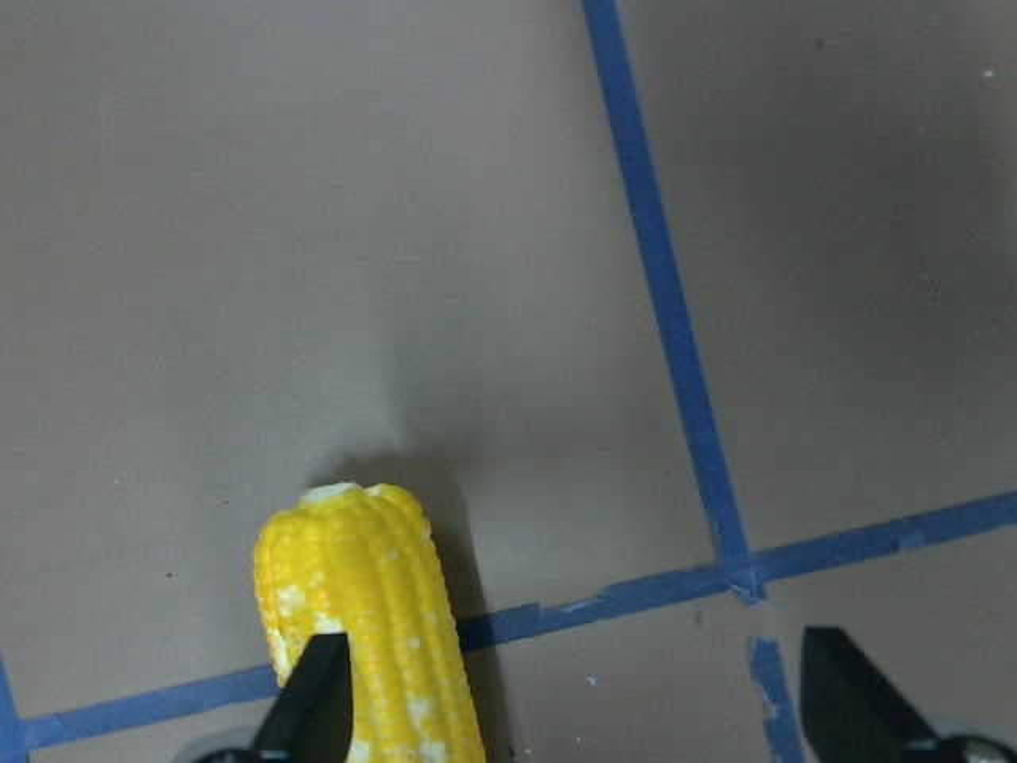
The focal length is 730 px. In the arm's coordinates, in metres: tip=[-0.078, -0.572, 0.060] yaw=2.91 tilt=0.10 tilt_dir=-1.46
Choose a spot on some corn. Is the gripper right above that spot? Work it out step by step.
Corn: pixel (344, 563)
Where the gripper would land: (561, 570)
Offset right in the picture ≈ -0.055 m
Offset up in the picture ≈ 0.014 m
Picture right, in the arm's axes = (cos(yaw), sin(yaw)) = (cos(2.91), sin(2.91)) = (-0.973, 0.230)
Picture up, in the arm's axes = (-sin(yaw), cos(yaw)) = (-0.230, -0.973)
Move = offset right · picture right + offset up · picture up = -0.055 · (-0.973, 0.230) + 0.014 · (-0.230, -0.973) = (0.050, -0.026) m
Goal = tip + move = (-0.078, -0.572) + (0.050, -0.026) = (-0.028, -0.598) m
Length of the move = √(0.050² + (-0.026)²) = 0.056 m
Lined up (within 0.02 m)? 0.056 ≥ 0.02, so no
